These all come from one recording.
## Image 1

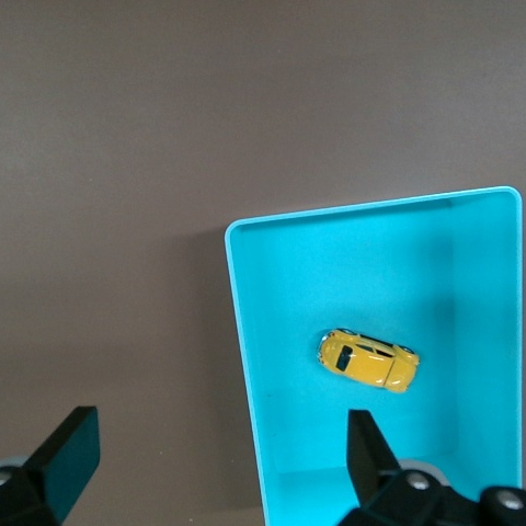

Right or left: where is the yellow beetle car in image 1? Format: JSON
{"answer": "right"}
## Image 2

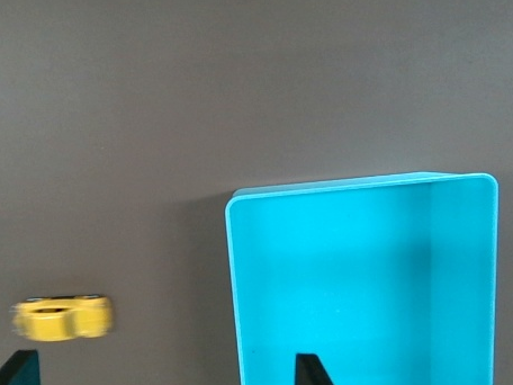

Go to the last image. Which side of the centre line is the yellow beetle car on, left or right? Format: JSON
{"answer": "left"}
